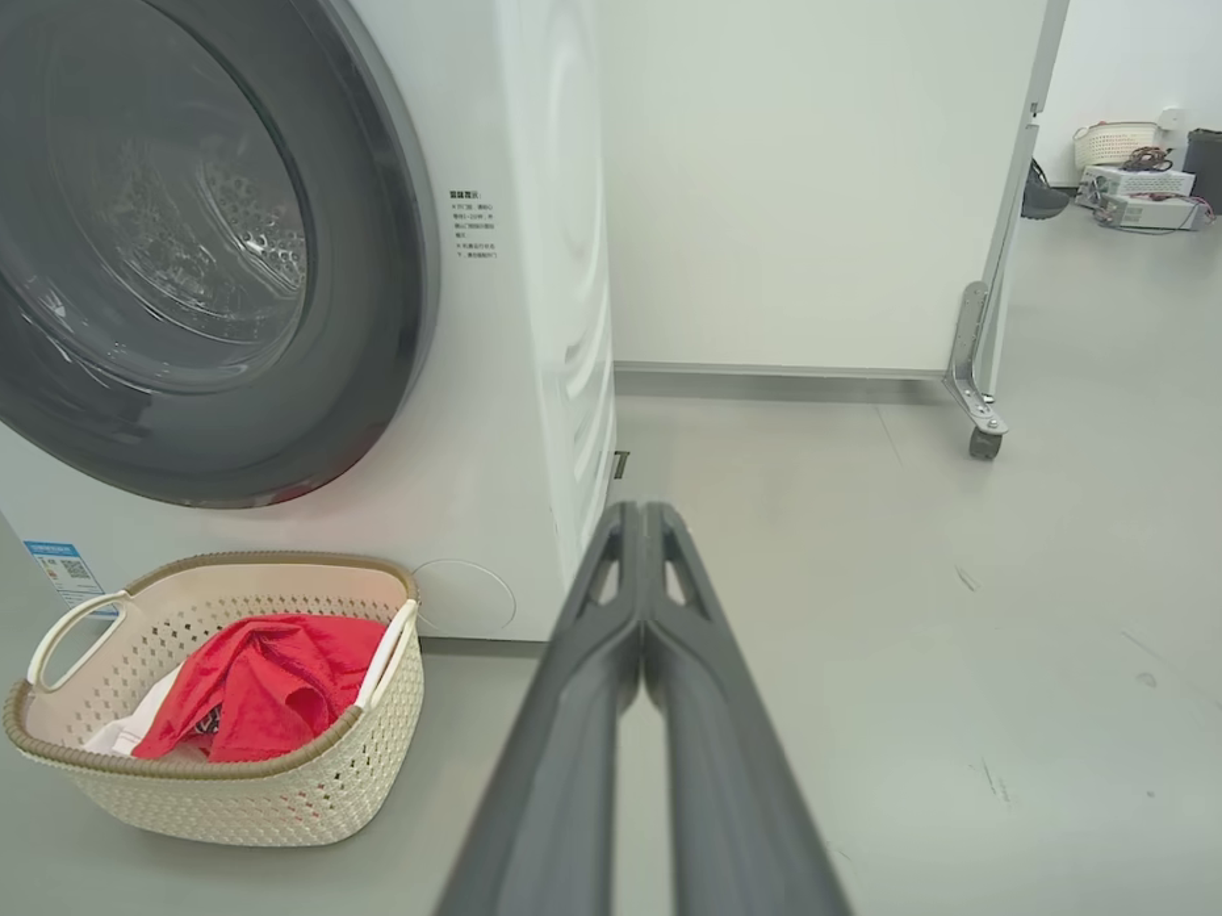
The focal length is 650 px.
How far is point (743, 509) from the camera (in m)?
0.935
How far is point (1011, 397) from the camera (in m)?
1.175
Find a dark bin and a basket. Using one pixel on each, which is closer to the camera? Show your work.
Dark bin: at (1221, 167), depth ≈ 246.2 cm
Basket: at (275, 798), depth ≈ 47.9 cm
Depths: 47.9 < 246.2
Closer to the camera: basket
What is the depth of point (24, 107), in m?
0.469
